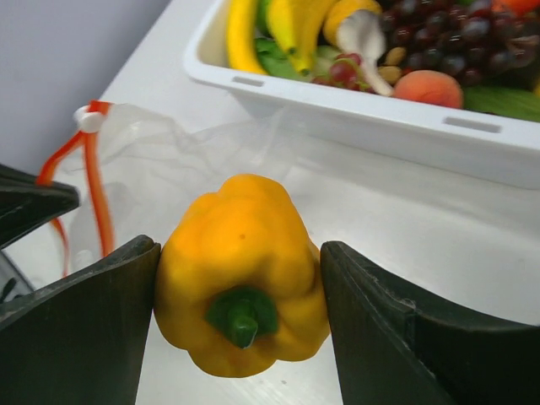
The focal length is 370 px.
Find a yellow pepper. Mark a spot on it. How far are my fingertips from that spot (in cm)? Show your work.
Where the fingertips would meet: at (240, 245), depth: about 14.9 cm
Yellow pepper: at (240, 307), depth: about 12.4 cm
Forward = object depth - fingertip depth = 12.4 - 14.9 = -2.5 cm
Right of the fingertips: about 0.0 cm
Down from the fingertips: about 1.8 cm
Straight-line distance = sqrt(forward^2 + right^2 + down^2) = sqrt((-2.5)^2 + 0.0^2 + 1.8^2) = 3.1 cm
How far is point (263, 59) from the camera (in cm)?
44.3
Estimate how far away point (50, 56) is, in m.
0.64
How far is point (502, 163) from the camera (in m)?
0.33
